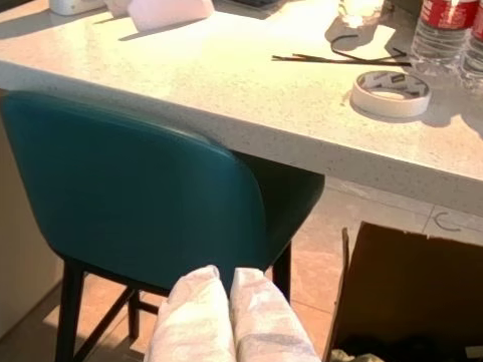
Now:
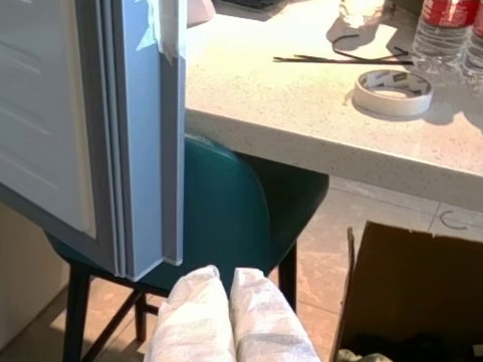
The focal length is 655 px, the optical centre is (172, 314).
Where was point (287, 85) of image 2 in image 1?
[285, 84]
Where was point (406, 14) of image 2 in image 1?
[405, 15]
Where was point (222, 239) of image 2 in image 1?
[216, 237]
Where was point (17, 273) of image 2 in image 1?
[11, 268]
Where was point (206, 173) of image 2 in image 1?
[202, 171]
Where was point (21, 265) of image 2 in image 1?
[15, 260]
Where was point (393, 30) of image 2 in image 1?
[391, 31]
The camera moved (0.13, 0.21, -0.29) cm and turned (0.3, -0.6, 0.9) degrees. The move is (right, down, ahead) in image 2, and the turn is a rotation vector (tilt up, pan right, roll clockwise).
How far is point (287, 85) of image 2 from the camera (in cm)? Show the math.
Same point in image 1: (285, 84)
Lens distortion: small
With the camera's turn undone = (285, 84) rotated by (-0.3, 0.6, -0.9) degrees = (288, 86)
Parallax in x = 288 - 287 = 1 px, too small to triangulate
Depth by eye ≈ 77.1 cm
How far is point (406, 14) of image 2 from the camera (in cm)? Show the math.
Same point in image 1: (405, 15)
Lens distortion: small
With the camera's turn undone = (405, 15) rotated by (-0.3, 0.6, -0.9) degrees = (407, 14)
Parallax in x = 407 - 406 = 1 px, too small to triangulate
Depth by eye ≈ 90.7 cm
